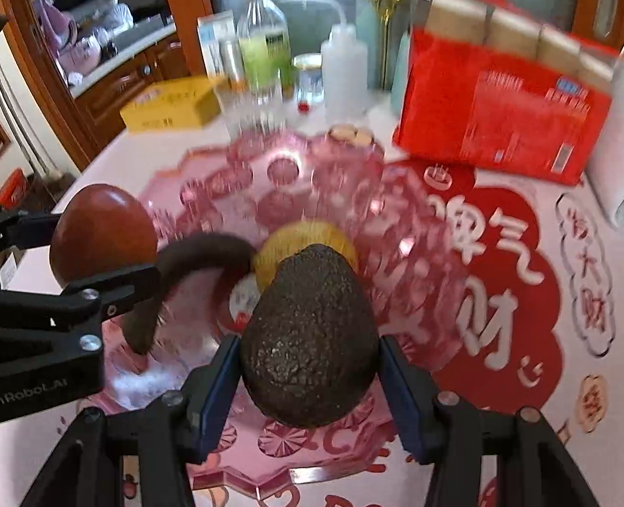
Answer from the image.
<question>Give the 3D distance separating pixel (x=532, y=301) and pixel (x=472, y=351). Measure in cm. Round it. Use a full sentence.</question>
<answer>Going straight from pixel (x=532, y=301) to pixel (x=472, y=351) covers 9 centimeters.</answer>
<question>How much distance lies between pixel (x=457, y=52) and pixel (x=96, y=87), point to point? Measure in cm. Round it. Use a full sentence.</question>
<answer>From pixel (x=457, y=52) to pixel (x=96, y=87) it is 133 centimeters.</answer>
<question>Estimate the camera's range to pixel (x=96, y=87). Measure in cm. Round it. Use a full sentence.</question>
<answer>The estimated depth of pixel (x=96, y=87) from the camera is 85 centimeters.</answer>
<question>Pixel (x=457, y=52) or pixel (x=363, y=351): which one is nearer the camera? Use a full sentence.</question>
<answer>In the comparison between pixel (x=457, y=52) and pixel (x=363, y=351), the closer to the camera is pixel (x=363, y=351).</answer>
